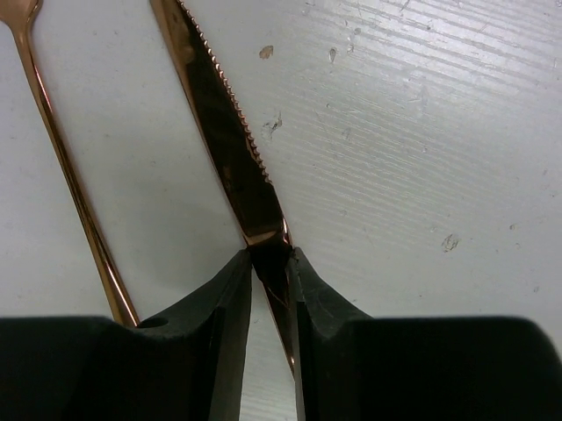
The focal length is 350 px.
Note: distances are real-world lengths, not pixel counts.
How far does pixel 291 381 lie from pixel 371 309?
53 mm

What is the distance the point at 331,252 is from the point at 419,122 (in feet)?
0.20

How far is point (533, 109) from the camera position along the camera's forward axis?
0.419ft

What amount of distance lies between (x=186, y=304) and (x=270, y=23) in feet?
0.33

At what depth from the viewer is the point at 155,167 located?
13.9cm

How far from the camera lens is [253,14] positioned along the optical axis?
0.402 feet

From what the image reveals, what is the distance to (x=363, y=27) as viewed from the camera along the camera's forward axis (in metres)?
0.12

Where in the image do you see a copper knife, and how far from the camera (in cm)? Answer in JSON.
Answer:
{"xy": [228, 149], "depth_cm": 13.5}

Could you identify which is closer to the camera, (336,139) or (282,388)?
(336,139)

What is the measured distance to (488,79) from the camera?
12.5 centimetres

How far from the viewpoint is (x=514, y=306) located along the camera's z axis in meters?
0.15

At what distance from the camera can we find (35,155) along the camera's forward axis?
14.0 cm

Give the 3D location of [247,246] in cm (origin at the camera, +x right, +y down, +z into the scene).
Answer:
(-1.5, 1.4, 14.6)

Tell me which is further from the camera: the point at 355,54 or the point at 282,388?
the point at 282,388

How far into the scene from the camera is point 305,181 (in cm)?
13.9

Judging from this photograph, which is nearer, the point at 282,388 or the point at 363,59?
the point at 363,59

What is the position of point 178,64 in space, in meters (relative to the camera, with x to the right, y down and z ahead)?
(-0.038, -0.055, 0.127)

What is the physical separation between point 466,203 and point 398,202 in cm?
2.8
